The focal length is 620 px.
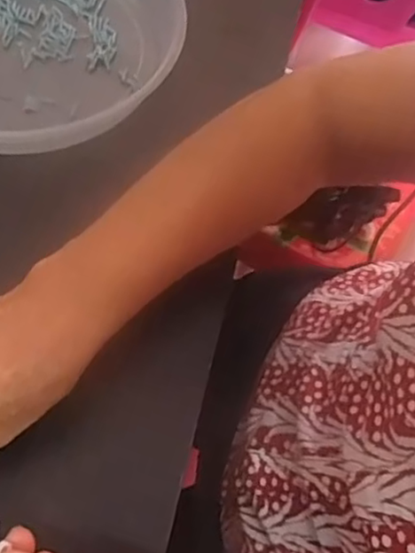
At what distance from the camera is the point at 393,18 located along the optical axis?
1.009 m

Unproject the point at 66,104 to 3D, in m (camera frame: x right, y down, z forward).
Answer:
(-0.098, -0.121, 0.420)

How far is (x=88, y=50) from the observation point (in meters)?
0.447

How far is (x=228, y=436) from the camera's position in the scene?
0.604 meters

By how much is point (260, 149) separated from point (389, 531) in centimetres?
20.0

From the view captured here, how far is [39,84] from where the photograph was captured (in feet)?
1.396

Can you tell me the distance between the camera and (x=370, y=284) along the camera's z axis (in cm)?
48.2

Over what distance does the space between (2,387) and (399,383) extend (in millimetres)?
186

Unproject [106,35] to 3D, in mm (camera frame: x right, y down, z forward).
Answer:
(-76, -182, 456)

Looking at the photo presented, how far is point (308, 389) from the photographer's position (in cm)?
41.8

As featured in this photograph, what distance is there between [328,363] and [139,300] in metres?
0.176

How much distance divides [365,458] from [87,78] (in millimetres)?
307

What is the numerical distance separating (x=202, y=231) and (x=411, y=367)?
121mm

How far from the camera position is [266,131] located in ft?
1.119

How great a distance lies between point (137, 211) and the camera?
31.7 centimetres

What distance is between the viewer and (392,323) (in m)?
0.325

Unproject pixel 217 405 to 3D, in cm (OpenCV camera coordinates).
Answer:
(0.8, 12.2, 60.2)
